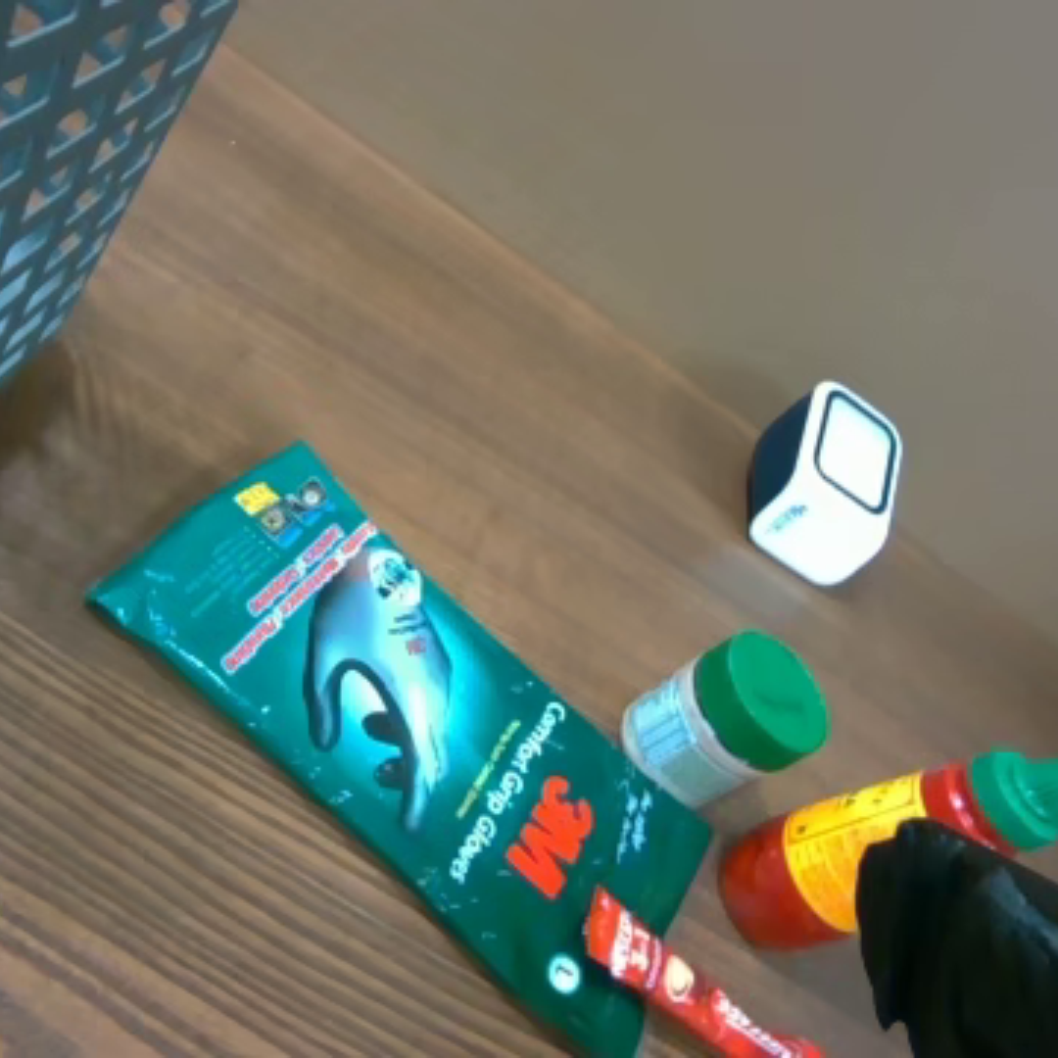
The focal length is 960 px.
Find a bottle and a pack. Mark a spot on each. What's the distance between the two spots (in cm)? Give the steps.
Bottle: at (730, 721), depth ≈ 44.4 cm
Pack: at (280, 601), depth ≈ 41.3 cm
Difference in the image plane ≈ 21.3 cm
Depth difference = 44.4 − 41.3 = 3.1 cm
Straight-line distance = √(difference in the image plane² + depth difference²) = √(21.3² + 3.1²) = 21.5 cm
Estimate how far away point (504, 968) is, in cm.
38.3
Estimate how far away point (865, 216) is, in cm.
67.2
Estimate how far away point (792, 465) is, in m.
0.673
